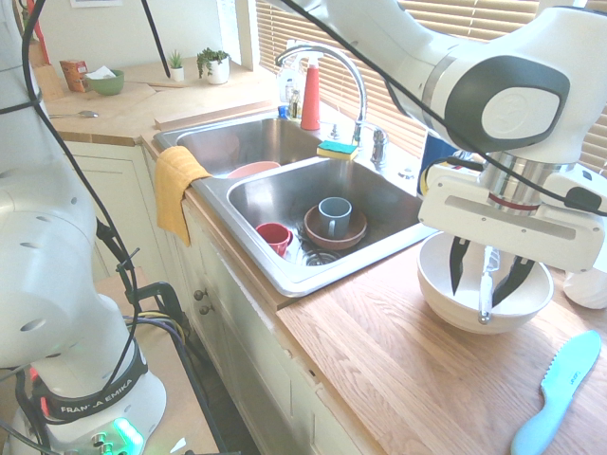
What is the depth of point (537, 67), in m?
0.307
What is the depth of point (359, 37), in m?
0.378
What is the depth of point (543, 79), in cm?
30.6
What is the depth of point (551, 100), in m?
0.314
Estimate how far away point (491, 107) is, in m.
0.314
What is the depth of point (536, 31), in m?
0.319
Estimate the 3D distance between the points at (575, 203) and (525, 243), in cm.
7.3
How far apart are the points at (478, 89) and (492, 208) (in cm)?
17.7
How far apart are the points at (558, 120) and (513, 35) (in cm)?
8.5
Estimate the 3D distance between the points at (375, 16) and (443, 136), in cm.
13.9
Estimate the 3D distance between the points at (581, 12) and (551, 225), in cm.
20.9
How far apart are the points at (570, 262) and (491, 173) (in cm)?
13.5
